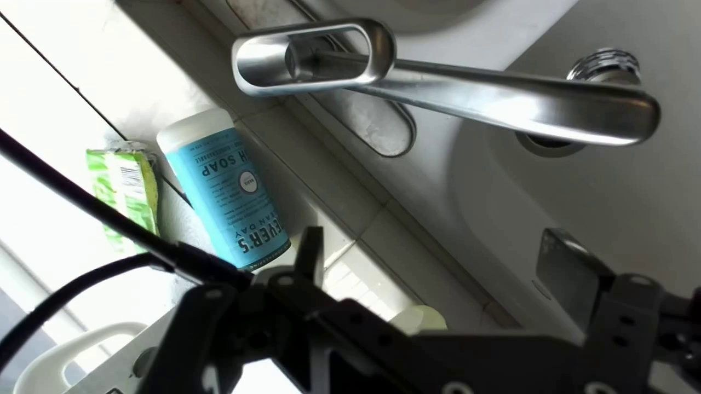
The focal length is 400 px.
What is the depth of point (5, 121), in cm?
47.1
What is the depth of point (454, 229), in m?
0.41
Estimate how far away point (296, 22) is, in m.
0.40
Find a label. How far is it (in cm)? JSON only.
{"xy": [210, 163], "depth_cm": 32.0}
